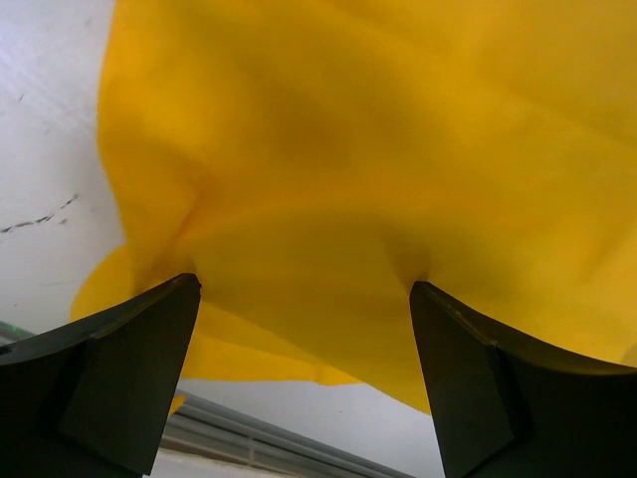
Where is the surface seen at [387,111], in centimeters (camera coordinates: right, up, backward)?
(2.6, 5.0, -14.8)

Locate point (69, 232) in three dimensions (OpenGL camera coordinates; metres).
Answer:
(-0.116, 0.005, -0.180)

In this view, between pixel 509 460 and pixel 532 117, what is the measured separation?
0.129m

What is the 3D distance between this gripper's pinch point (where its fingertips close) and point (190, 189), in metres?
0.064

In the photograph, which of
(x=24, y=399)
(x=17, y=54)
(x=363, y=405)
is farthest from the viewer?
(x=363, y=405)

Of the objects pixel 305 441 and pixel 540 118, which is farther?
pixel 305 441

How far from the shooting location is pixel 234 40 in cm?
14.1

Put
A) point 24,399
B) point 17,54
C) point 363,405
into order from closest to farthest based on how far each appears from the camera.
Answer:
point 24,399
point 17,54
point 363,405

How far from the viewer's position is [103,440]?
87 millimetres

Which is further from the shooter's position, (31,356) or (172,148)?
(172,148)

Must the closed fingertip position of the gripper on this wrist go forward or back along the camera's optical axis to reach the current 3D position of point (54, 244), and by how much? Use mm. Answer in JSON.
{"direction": "forward", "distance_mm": 32}

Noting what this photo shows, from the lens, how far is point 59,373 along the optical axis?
0.072 m

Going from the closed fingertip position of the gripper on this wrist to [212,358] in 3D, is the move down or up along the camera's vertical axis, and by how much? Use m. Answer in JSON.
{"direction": "down", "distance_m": 0.056}

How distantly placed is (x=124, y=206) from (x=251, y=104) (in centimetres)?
7.4

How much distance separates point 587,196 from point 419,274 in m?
0.078

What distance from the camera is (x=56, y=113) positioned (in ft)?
0.498

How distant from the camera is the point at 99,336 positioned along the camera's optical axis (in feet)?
0.285

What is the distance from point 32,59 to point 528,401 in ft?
0.605

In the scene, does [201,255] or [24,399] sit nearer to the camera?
[24,399]

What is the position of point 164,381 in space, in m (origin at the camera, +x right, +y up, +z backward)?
(-0.048, -0.043, -0.121)

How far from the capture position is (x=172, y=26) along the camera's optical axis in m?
0.139

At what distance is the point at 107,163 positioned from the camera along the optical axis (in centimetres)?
16.4

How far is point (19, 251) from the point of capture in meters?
0.180

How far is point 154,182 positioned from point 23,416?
0.115m

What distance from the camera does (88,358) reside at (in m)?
0.081

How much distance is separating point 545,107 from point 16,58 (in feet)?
0.654

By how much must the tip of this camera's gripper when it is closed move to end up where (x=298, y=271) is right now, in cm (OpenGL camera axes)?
(-0.3, 0.4, -1.8)
